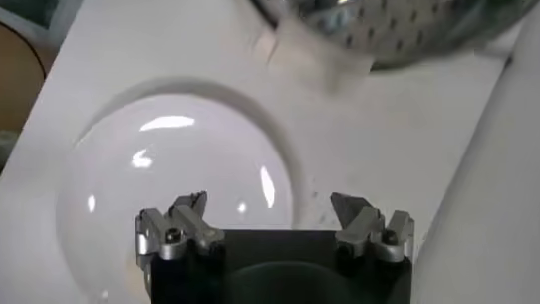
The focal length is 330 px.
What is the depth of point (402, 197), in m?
0.493
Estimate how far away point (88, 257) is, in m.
0.440
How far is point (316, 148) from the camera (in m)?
0.477
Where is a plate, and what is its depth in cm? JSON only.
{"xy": [176, 145], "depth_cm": 44.9}
